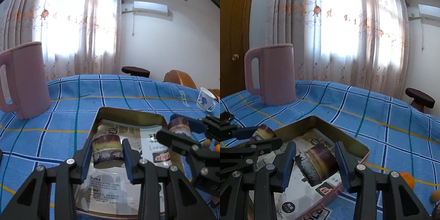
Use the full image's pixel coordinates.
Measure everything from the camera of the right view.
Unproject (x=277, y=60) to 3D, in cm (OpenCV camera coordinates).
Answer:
(-16.2, -16.0, 32.4)

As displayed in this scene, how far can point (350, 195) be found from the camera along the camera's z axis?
0.144m

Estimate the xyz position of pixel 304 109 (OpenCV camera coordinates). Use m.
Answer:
(-0.082, -0.003, 0.371)

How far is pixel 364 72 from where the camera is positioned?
4.279ft

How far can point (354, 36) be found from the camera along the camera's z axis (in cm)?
112.3

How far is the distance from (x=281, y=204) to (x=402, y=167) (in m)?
0.231

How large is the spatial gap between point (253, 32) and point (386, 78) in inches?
77.16

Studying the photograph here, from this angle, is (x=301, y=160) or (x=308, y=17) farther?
(x=308, y=17)

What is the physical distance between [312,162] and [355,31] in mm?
1412

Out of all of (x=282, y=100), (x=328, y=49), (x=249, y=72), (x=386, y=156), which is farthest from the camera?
(x=328, y=49)

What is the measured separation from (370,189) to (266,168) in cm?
6.9

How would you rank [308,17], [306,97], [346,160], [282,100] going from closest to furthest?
[346,160] → [282,100] → [306,97] → [308,17]

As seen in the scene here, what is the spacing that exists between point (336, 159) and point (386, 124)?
0.272 m

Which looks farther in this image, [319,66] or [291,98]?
[319,66]

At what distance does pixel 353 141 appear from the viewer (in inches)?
7.90

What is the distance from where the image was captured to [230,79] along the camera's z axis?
71.8 centimetres

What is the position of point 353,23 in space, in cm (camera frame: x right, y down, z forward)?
(30.5, -97.6, 104.3)

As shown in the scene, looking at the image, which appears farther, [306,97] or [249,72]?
[306,97]

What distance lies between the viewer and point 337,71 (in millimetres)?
1211

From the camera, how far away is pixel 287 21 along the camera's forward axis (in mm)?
720

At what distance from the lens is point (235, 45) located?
2.096 ft

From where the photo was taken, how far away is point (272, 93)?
36.2 centimetres

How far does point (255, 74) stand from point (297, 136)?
0.887m
